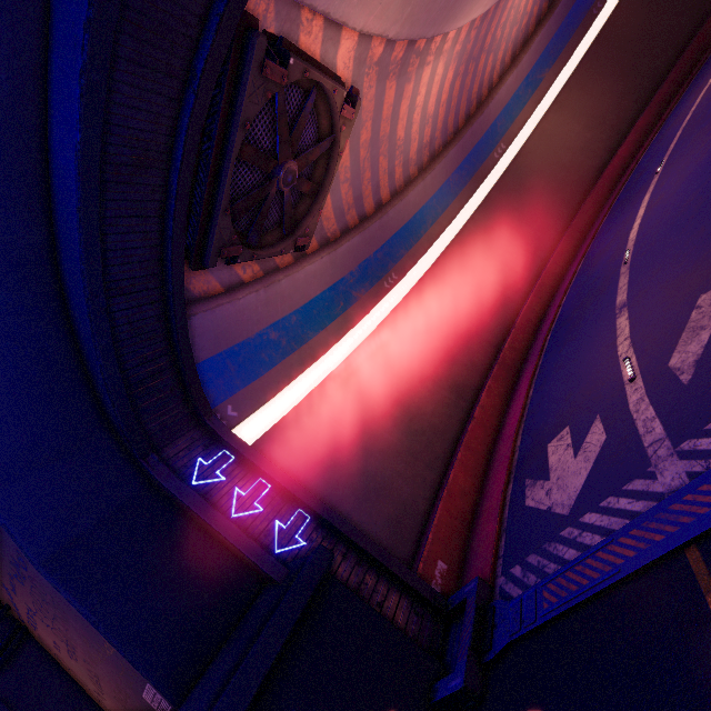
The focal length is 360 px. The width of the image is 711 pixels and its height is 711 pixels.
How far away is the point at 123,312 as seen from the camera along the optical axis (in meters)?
8.68

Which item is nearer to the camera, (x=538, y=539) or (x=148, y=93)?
(x=148, y=93)

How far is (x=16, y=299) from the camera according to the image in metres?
7.07

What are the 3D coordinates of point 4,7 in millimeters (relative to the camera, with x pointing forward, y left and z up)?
(4992, 4922, 4891)

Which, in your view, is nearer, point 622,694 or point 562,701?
point 622,694

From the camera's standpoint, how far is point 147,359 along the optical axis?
9.55 metres

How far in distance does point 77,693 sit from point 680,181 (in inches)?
1037

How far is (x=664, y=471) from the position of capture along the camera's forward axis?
20.4 ft

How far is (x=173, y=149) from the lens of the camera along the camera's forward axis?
7844 mm

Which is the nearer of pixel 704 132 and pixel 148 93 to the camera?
pixel 148 93

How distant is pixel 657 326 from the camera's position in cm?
939

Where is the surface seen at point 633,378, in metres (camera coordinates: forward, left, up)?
(8.78, -6.87, -0.56)

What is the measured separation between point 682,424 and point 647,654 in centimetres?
389

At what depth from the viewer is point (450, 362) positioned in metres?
18.9

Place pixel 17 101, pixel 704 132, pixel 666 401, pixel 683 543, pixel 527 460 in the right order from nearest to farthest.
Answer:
pixel 683 543
pixel 17 101
pixel 666 401
pixel 527 460
pixel 704 132

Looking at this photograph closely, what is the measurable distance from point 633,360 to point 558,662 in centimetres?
730

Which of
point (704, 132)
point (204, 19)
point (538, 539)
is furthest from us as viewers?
point (704, 132)

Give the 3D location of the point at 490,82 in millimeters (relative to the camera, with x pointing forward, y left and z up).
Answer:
(25562, -9706, 19611)

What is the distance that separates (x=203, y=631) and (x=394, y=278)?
18.4 metres

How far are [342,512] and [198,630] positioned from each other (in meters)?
4.95

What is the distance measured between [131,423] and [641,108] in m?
40.1

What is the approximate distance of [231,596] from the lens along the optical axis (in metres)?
7.96

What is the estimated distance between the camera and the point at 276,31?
858 cm
